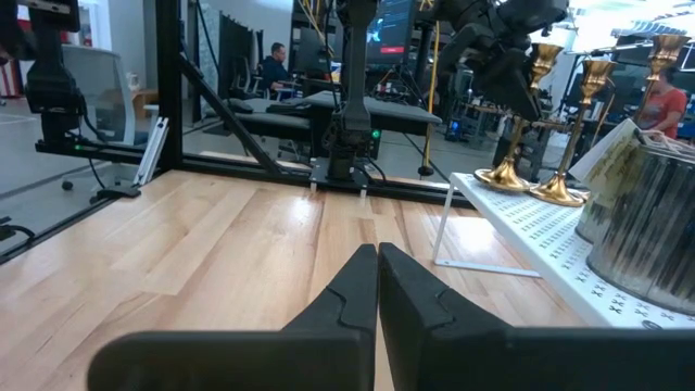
**What's the depth to the surface at (512,19)? Tell me briefly.**
Its depth is about 15.7 inches.

**Estimate depth: the surface at (680,151). Tell me briefly.**
That's 8.9 inches.

**In this picture, how far from the camera is the surface at (558,225)? Tell me briefly.**
13.4 inches from the camera.

